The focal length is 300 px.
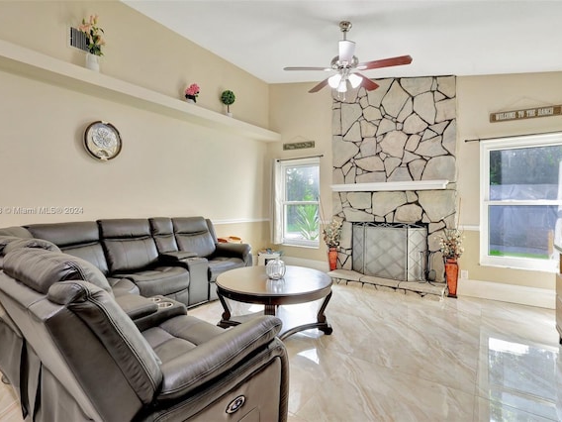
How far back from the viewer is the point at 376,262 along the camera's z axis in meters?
4.56

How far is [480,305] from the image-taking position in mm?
3667

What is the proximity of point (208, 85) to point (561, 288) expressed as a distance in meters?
4.83

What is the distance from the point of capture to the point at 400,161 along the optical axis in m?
4.54

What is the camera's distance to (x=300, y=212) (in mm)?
5672

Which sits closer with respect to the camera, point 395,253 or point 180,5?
point 180,5

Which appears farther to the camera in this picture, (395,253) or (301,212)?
(301,212)

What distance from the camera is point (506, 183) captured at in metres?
3.92

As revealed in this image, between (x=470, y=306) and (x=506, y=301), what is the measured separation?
0.55 metres

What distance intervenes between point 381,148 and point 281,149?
1.87m

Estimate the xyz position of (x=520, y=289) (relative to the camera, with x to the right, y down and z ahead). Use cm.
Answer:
(291, 95, 372)

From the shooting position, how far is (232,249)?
4139mm

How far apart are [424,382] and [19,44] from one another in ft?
14.6

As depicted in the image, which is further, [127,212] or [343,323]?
[127,212]

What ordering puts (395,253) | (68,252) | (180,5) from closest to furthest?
(68,252) < (180,5) < (395,253)

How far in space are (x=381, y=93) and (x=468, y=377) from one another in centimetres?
393

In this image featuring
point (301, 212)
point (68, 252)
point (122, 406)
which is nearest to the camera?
point (122, 406)

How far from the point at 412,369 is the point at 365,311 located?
120cm

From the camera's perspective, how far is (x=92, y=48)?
3.18 m

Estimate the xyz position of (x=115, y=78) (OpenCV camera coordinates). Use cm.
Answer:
(-185, -147, 329)

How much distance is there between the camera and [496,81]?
12.5ft

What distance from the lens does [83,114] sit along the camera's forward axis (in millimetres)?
3281

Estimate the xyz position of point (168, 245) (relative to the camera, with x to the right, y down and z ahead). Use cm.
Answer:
(-143, 43, 377)
